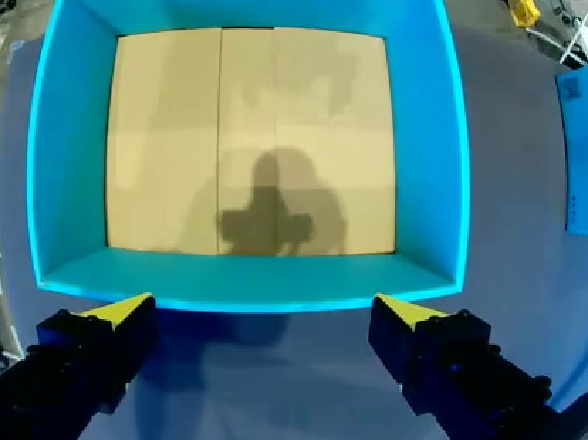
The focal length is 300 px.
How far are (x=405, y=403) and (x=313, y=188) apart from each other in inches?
15.02

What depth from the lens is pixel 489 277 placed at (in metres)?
0.389

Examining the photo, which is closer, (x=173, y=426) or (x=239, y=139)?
(x=239, y=139)

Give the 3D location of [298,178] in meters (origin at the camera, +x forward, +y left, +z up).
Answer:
(0.338, -0.006, 0.047)

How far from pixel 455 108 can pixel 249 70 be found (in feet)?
0.759

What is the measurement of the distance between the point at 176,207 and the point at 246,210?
0.081 m

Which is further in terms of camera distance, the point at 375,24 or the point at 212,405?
the point at 212,405

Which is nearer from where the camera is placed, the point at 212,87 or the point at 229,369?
the point at 212,87

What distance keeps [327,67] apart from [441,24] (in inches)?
6.10

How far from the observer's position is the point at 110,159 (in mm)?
312

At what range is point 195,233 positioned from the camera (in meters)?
0.333

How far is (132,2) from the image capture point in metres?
0.223

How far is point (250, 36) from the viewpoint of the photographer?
0.312 m

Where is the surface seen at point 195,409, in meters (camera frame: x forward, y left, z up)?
(0.366, 0.136, -0.288)

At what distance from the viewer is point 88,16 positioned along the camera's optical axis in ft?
0.705

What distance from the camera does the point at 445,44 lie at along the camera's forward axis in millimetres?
206

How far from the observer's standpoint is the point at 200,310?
209 mm

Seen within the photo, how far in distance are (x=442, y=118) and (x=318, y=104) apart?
0.148 meters

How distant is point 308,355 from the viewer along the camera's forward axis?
370 millimetres

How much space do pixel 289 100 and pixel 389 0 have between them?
16.6 cm

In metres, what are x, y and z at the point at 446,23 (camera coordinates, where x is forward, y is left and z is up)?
(0.203, -0.145, 0.170)
